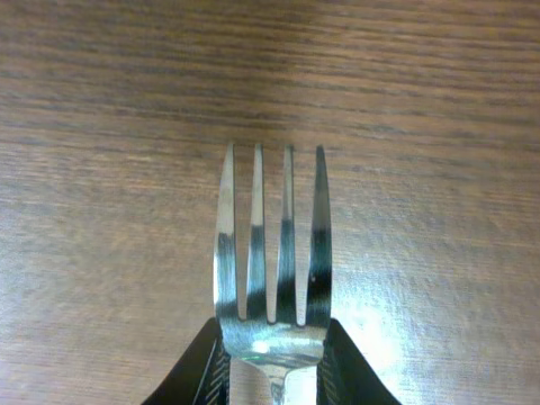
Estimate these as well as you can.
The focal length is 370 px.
The distance between the camera and the surface at [196, 23] comes out to 11.3 centimetres.
The 3D distance between the surface at [276, 144] and the surface at [47, 192] comes to 8.4 centimetres.
The photo places the surface at [460, 189] at a depth of 12.7 centimetres.
The surface at [460, 189] and the surface at [174, 37] are 10.8 centimetres apart.
In camera coordinates, the surface at [47, 192] has a depth of 13.1 centimetres.
From the viewpoint of this photo, the surface at [276, 144] is 12.4 centimetres away.
